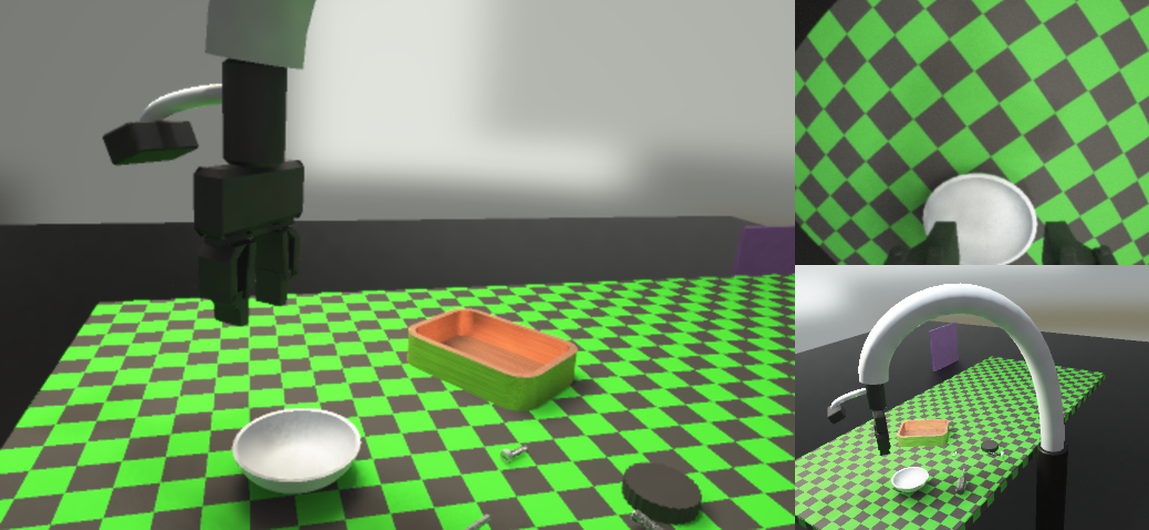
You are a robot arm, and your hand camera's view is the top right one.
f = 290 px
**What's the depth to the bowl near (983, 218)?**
252 millimetres

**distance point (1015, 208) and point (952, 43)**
148 millimetres

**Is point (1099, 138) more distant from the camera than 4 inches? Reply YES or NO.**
YES

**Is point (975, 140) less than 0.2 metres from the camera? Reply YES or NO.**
NO

